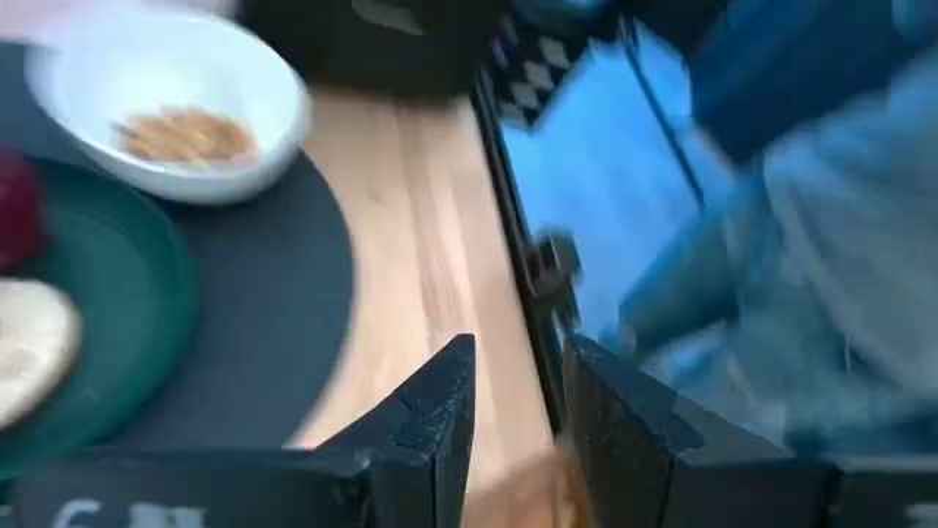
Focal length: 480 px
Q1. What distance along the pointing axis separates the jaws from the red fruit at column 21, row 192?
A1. Looks like 0.154 m.

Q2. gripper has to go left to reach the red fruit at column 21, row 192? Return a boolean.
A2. True

